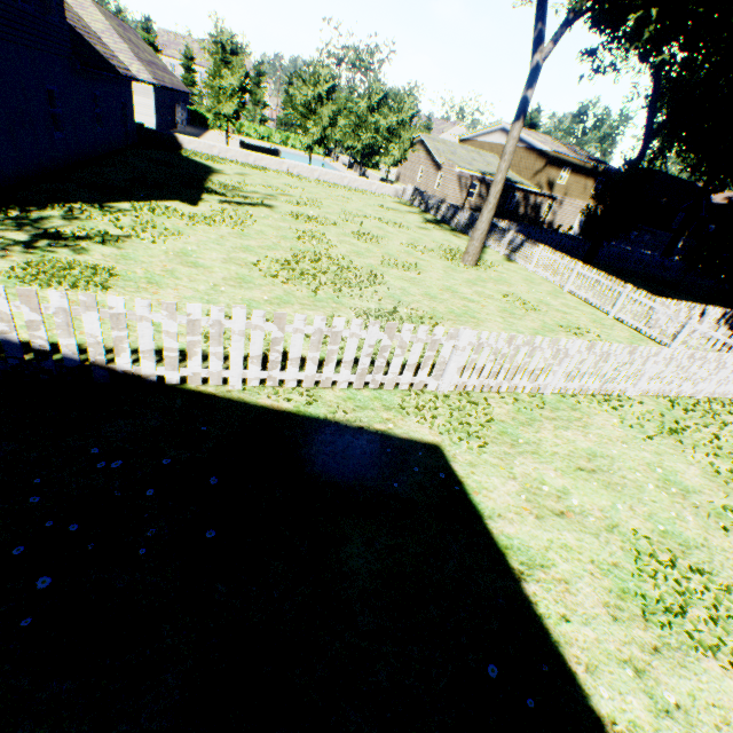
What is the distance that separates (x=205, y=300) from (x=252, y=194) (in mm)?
13189

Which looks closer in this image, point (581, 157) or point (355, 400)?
point (355, 400)

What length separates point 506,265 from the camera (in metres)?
18.1

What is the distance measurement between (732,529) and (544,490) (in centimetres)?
293

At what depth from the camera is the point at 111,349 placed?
217 inches

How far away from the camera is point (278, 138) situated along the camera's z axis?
5425cm

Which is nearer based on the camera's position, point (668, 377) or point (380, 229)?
point (668, 377)

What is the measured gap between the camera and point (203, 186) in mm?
17031

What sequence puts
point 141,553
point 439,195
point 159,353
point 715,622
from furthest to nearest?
point 439,195
point 159,353
point 715,622
point 141,553

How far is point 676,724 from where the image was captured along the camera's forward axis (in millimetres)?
3080

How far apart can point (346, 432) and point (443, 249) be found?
14.8 m

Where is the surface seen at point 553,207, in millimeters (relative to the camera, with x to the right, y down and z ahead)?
(20677, -17515, 40469)

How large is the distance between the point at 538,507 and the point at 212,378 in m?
4.77

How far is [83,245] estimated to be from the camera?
842 cm

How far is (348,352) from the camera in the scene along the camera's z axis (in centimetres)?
558

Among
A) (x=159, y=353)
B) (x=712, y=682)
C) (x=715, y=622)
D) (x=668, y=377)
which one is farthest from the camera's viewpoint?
(x=668, y=377)

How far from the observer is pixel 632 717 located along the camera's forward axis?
305cm

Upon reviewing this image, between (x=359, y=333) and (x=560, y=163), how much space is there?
4328cm

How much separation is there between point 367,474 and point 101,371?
3.66 meters

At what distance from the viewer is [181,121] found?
38.5m

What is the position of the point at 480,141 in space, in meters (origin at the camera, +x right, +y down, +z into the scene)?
(14.95, -29.53, 48.09)

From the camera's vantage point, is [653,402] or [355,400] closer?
[355,400]

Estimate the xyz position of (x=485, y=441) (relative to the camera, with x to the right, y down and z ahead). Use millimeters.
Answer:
(1823, 1154, 5637)
